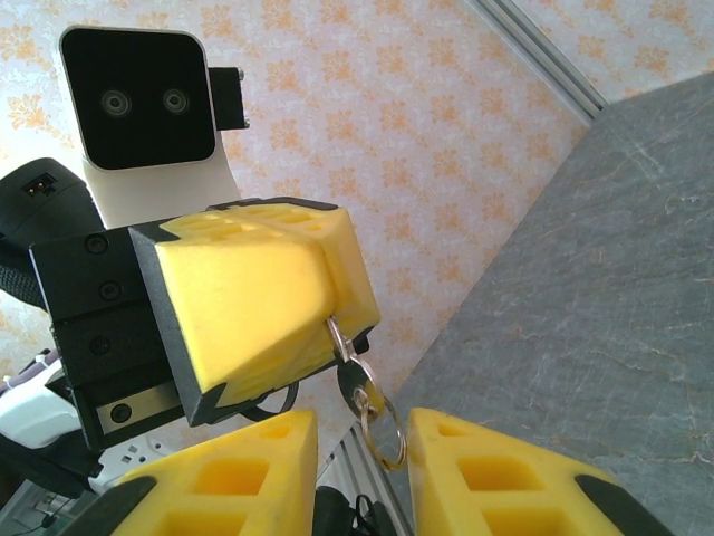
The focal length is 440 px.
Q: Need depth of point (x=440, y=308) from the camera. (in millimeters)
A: ~806 millimeters
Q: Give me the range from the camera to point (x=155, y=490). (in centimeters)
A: ~6.2 centimeters
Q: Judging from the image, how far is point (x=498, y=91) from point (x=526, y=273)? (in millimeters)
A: ~354 millimeters
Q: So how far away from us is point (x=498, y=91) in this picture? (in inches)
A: ~30.9 inches
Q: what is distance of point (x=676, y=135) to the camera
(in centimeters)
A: ~55.5 centimeters
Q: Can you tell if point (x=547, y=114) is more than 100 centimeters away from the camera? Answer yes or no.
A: No
